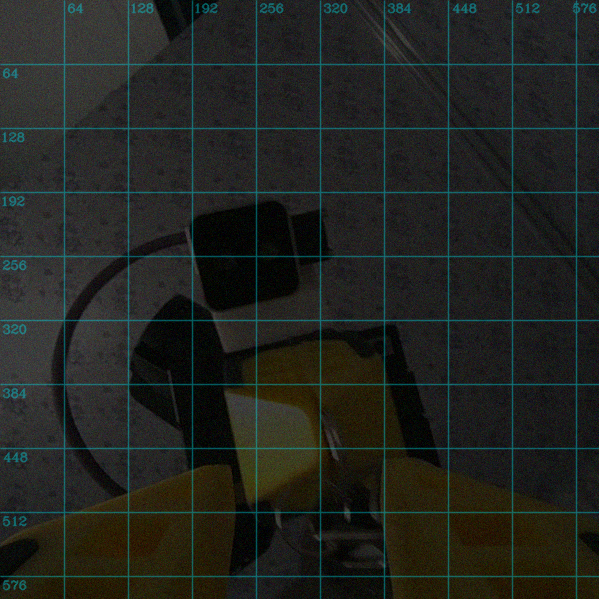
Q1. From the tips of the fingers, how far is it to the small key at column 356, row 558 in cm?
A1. 4.8

